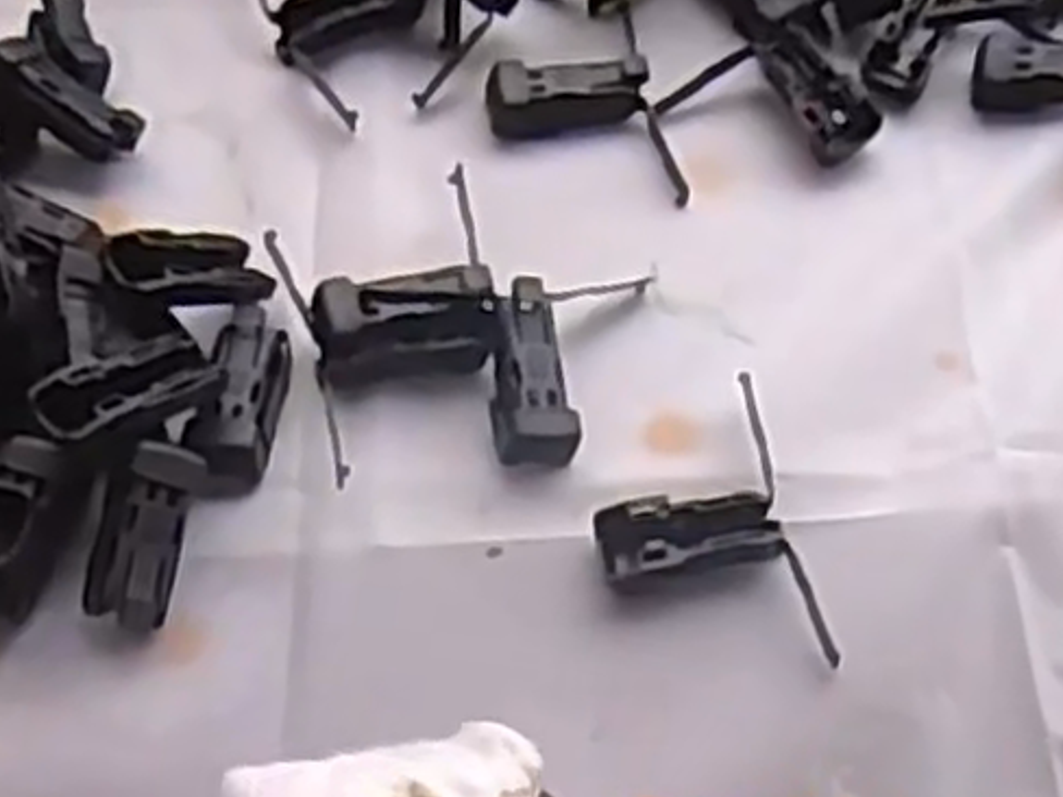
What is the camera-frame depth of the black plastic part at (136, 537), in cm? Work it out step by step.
Edge pixels: (169, 442), (119, 624)
True span parallel to the image plane ≈ 4.7 cm
Apparent span = √((169 - 119)² + (624 - 442)²) = 189 px
Focal length ≈ 1560 px
Depth = focal length · true span / apparent span = 1560 · 4.7 / 189 = 38.8 cm
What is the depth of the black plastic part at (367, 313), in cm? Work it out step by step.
Edge pixels: (265, 231), (341, 488)
True span parallel to the image plane ≈ 7.3 cm
Apparent span = √((341 - 265)² + (488 - 231)²) = 268 px
Depth = focal length · true span / apparent span = 1560 · 7.3 / 268 = 42.5 cm
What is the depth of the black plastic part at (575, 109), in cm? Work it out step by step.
Edge pixels: (621, 8), (686, 206)
True span parallel to the image plane ≈ 6.3 cm
Apparent span = √((686 - 621)² + (206 - 8)²) = 208 px
Depth = focal length · true span / apparent span = 1560 · 6.3 / 208 = 47.2 cm
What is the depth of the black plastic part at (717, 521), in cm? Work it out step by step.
Edge pixels: (740, 371), (834, 668)
True span parallel to the image plane ≈ 8.0 cm
Apparent span = √((834 - 740)² + (668 - 371)²) = 312 px
Depth = focal length · true span / apparent span = 1560 · 8.0 / 312 = 40.0 cm
